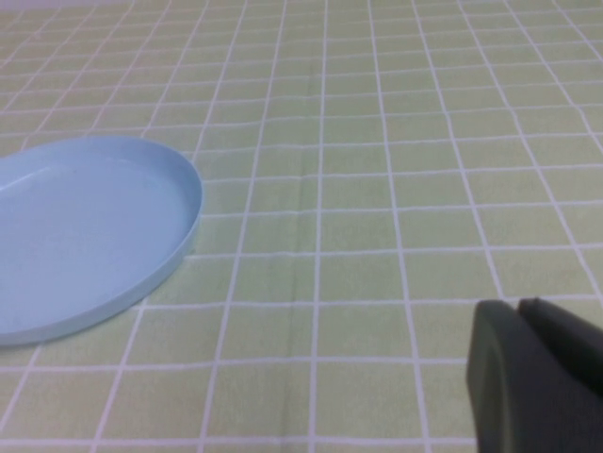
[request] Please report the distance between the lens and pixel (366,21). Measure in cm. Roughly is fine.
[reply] 68 cm
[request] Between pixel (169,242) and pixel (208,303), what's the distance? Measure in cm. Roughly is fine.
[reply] 7 cm
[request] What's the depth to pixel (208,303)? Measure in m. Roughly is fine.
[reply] 0.34 m
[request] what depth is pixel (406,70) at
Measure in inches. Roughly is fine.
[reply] 22 in
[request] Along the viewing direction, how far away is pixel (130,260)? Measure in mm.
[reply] 373 mm
